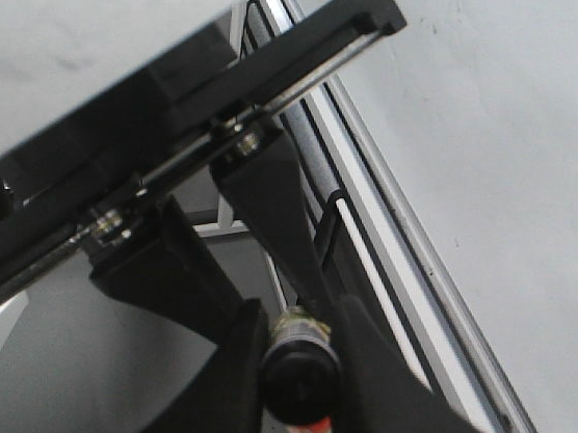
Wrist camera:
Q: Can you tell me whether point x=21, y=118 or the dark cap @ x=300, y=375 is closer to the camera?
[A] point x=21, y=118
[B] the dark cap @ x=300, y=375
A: A
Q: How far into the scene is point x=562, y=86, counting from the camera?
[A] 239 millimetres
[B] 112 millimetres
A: A
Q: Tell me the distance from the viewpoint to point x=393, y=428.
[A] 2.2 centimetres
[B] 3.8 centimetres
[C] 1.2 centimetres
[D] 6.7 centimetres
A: D
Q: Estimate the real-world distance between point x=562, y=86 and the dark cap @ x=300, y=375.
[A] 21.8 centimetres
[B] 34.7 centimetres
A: A
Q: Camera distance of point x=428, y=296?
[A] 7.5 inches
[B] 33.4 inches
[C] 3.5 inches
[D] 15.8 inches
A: D
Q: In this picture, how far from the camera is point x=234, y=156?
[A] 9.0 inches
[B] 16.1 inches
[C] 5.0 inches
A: C
